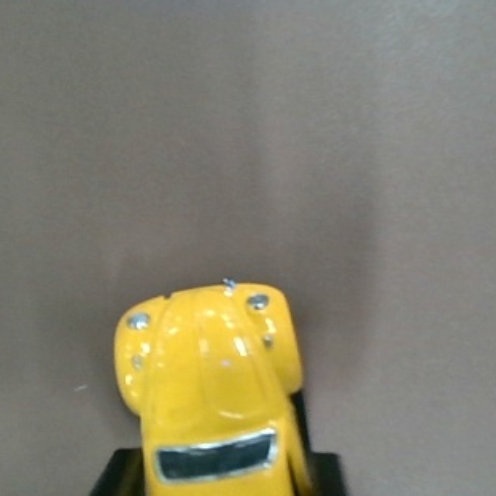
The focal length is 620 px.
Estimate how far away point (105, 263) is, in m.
0.17
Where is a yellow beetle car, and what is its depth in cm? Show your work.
Location: (217, 450)
Opposite edges: (146, 480), (303, 450)
Size in pixels = sqrt((303 - 146)**2 + (480 - 450)**2) = 160 px
Physical size ~ 3.9 cm
Distance = focal length * physical size / size in pixels = 620 * 3.9 / 160 = 15.1 cm
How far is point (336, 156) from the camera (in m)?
0.17
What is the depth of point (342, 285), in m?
0.17
